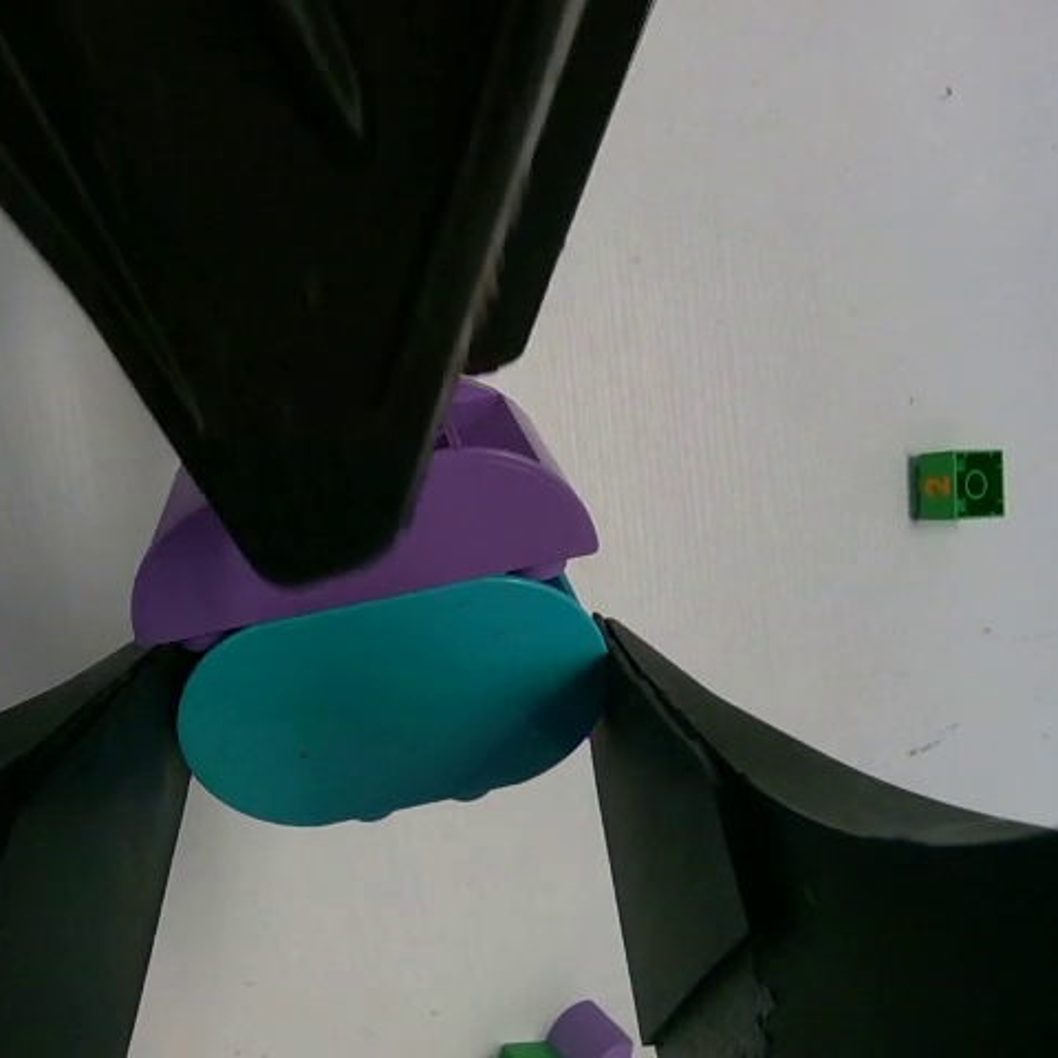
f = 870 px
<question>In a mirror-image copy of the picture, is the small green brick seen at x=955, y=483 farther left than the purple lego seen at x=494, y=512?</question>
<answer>yes</answer>
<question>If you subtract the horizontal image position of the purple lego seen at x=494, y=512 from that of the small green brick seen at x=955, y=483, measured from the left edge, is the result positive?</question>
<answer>yes</answer>
